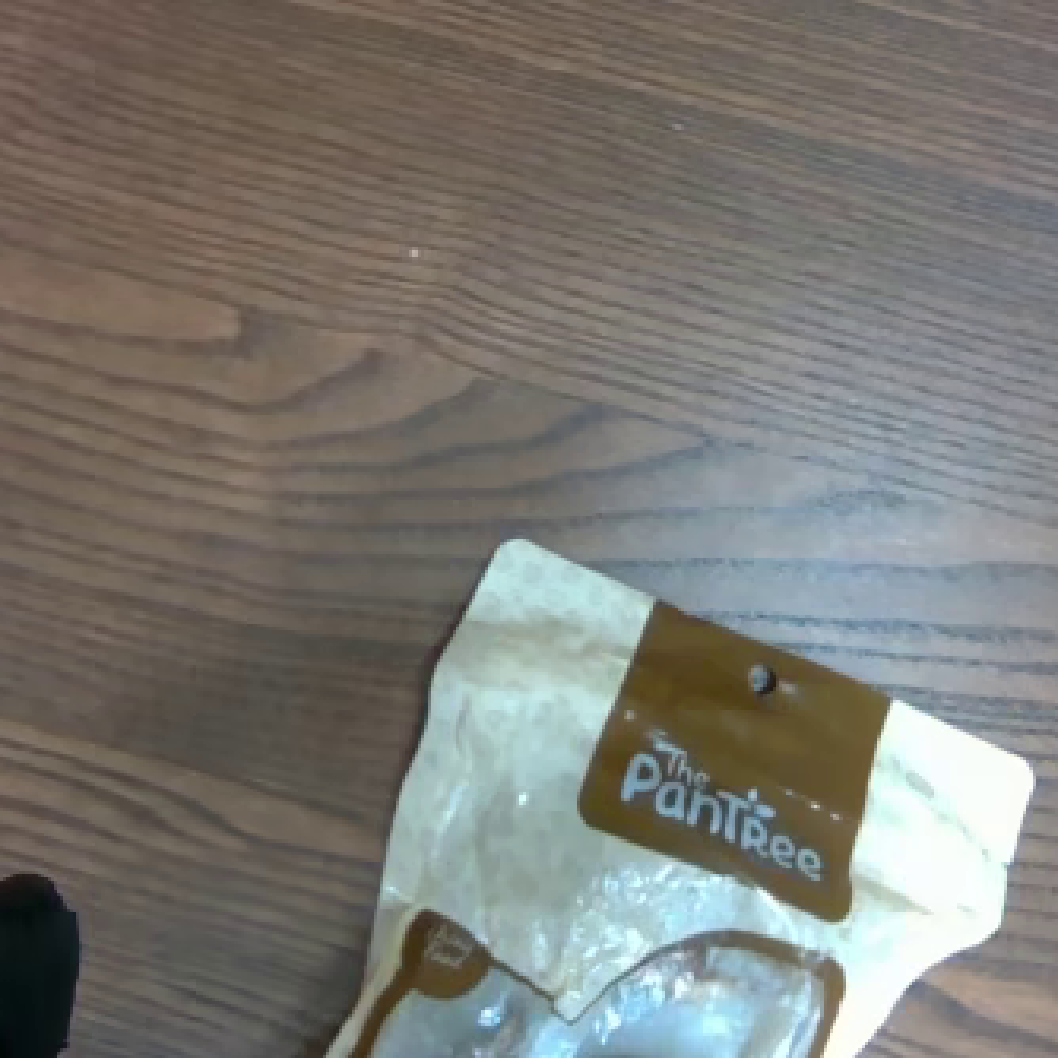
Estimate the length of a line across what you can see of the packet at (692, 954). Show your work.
True size ≈ 13.8 cm
Edges: (392, 840), (880, 1026)
Size in pixels = √((880 − 392)² + (1026 − 840)²) = 522 px
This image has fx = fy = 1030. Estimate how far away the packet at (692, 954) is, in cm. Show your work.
Depth = focal length × true size ÷ size in pixels = 1030 × 13.8 ÷ 522 = 27.2 cm
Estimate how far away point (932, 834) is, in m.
0.274
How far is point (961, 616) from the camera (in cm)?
28.4
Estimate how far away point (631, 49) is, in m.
0.293
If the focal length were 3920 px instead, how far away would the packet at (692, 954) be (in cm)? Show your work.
Depth = focal length × true size ÷ size in pixels = 3920 × 13.8 ÷ 522 = 103.6 cm
